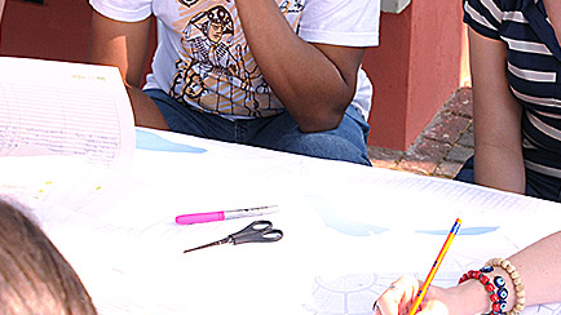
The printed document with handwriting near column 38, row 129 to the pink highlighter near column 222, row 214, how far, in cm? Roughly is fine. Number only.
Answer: 28
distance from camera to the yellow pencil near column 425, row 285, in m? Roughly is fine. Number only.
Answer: 1.76
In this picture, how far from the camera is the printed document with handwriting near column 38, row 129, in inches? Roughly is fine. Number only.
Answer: 80
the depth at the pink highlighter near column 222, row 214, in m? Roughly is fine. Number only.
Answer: 1.93
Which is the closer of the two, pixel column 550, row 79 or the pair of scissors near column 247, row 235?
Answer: pair of scissors near column 247, row 235
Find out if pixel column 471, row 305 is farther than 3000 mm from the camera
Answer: No.
